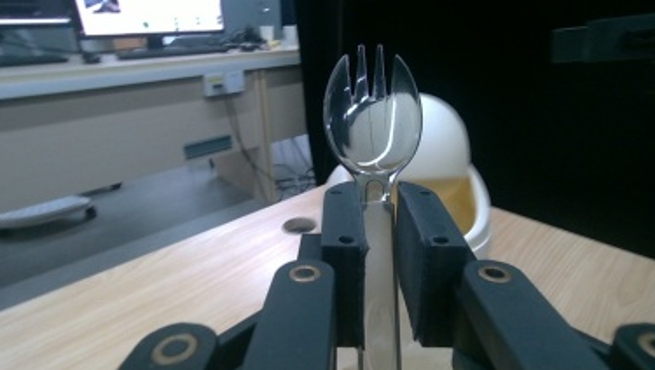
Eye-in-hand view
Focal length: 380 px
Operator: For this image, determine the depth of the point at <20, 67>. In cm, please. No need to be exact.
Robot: About 129 centimetres from the camera.
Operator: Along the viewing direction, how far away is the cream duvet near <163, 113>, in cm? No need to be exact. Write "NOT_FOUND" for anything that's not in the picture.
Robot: NOT_FOUND
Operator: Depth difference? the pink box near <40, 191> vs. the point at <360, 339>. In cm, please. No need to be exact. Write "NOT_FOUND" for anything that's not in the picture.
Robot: NOT_FOUND
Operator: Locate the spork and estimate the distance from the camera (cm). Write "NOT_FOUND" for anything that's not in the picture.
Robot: <371, 126>, 11 centimetres
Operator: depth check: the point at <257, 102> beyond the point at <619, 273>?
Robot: yes
